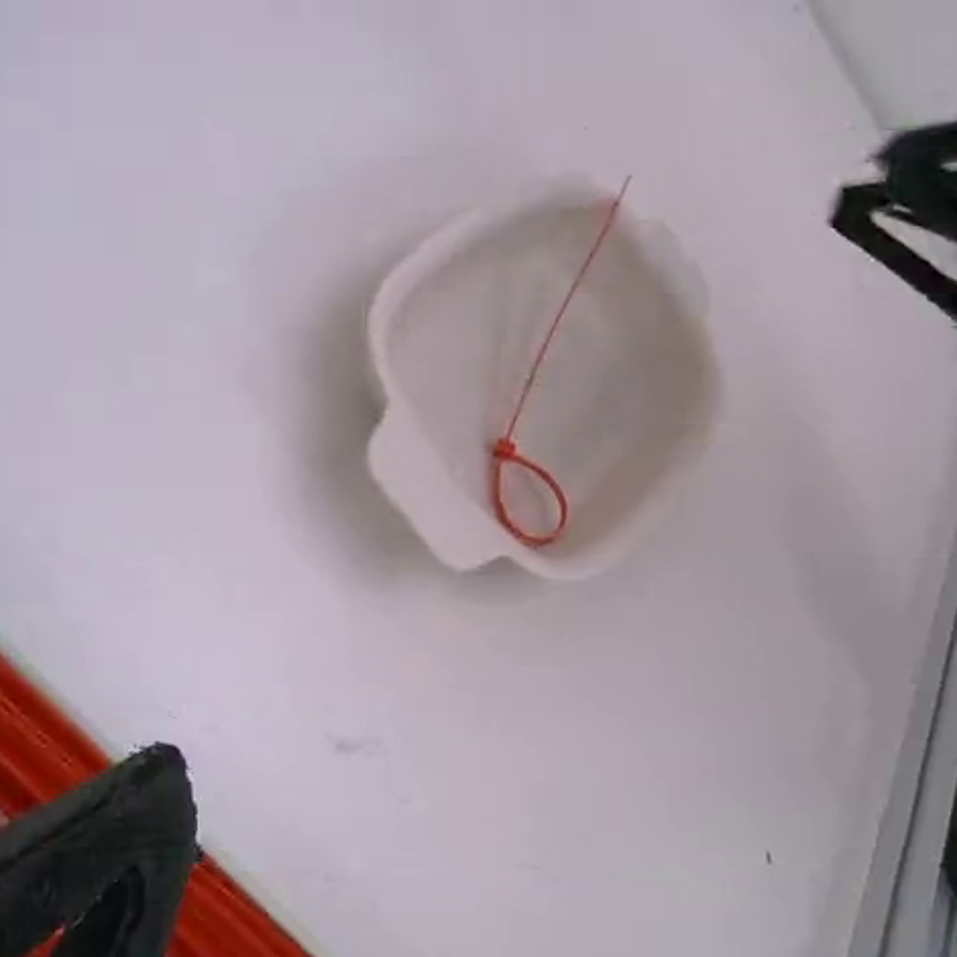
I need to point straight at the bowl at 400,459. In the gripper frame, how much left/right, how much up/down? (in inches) Move 2.3 in to the left and 1.3 in down.
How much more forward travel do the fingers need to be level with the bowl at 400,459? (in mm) Approximately 173 mm.
